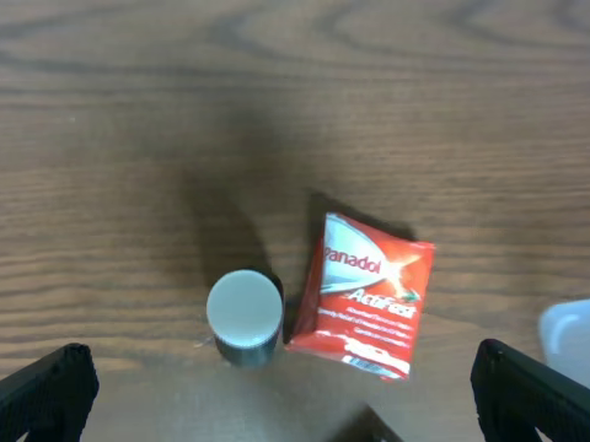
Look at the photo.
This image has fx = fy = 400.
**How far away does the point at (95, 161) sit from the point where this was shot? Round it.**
~28 cm

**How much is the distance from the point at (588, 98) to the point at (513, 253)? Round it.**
~15 cm

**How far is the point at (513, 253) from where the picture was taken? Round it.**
~28 cm

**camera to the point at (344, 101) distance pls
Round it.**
~31 cm

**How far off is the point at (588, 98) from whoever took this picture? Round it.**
~32 cm

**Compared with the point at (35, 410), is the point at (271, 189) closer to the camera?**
No

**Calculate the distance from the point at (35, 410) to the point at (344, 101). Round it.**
~28 cm

